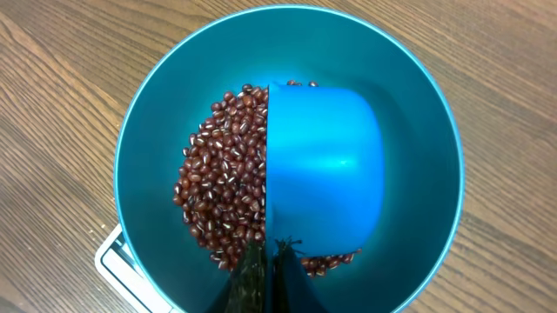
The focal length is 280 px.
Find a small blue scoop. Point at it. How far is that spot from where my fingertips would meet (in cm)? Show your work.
Where the fingertips would meet: pixel (275, 258), depth ≈ 9.5 cm
Small blue scoop: pixel (325, 176), depth ≈ 10.5 cm
Forward = object depth − fingertip depth = 10.5 − 9.5 = 1.0 cm
Right of the fingertips ≈ 1.9 cm
Down from the fingertips ≈ -2.7 cm
Straight-line distance = √(forward² + right² + down²) = √(1.0² + 1.9² + (-2.7)²) = 3.4 cm
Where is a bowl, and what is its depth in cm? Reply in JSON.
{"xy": [277, 43], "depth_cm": 17.0}
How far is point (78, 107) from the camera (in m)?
0.253
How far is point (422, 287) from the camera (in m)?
0.120
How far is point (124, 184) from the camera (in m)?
0.139
